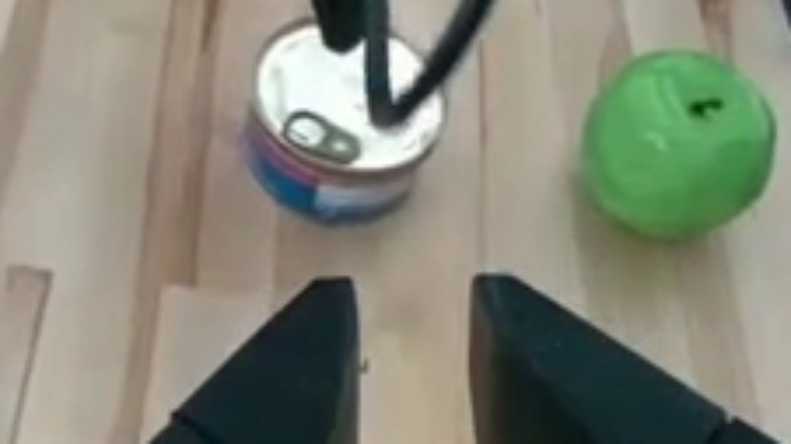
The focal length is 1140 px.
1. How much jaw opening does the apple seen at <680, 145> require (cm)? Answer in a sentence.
The estimated width of the apple seen at <680, 145> is 7.9 cm.
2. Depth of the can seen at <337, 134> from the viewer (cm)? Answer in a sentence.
Looking through the camera, the can seen at <337, 134> is about 46.4 cm away.
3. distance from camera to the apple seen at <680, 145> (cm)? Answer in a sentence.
Looking through the camera, the apple seen at <680, 145> is about 46.3 cm away.
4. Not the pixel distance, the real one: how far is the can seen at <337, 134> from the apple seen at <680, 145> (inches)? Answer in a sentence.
The distance separating the can seen at <337, 134> and the apple seen at <680, 145> is roughly 5.5 in.
